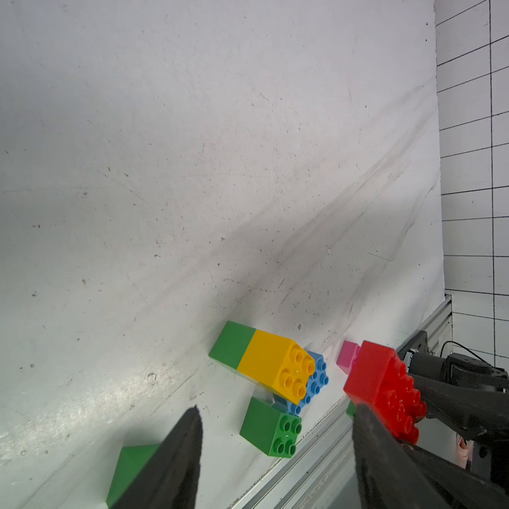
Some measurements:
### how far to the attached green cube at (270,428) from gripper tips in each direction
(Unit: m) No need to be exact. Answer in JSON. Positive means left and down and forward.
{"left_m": 0.00, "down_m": 0.14, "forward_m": 0.09}

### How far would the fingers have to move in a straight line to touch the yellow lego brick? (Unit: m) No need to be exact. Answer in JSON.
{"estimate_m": 0.09}

